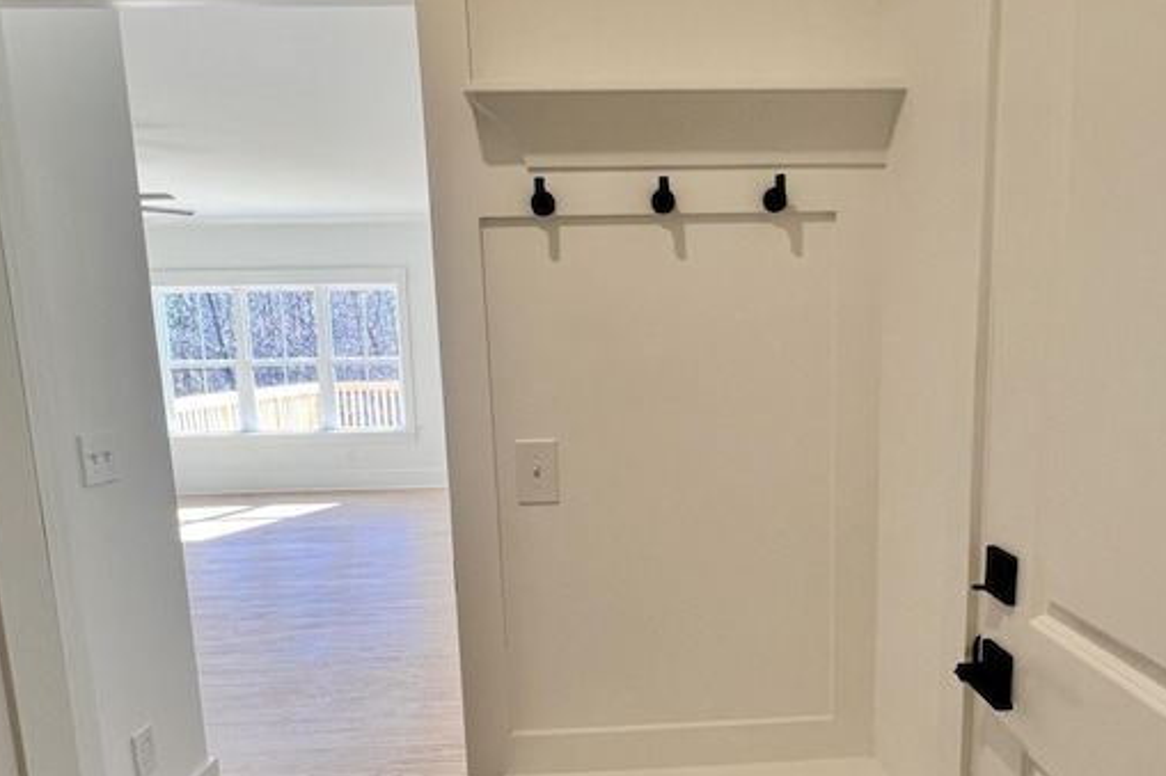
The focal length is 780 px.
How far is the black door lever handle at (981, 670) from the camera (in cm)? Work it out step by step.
Opposite edges: (955, 667), (1013, 707)
Actual size ≈ 9.9 cm
Apparent size = √((1013 - 955)² + (707 - 667)²) = 70 px
Distance = focal length · actual size / apparent size = 780 · 9.9 / 70 = 110.3 cm
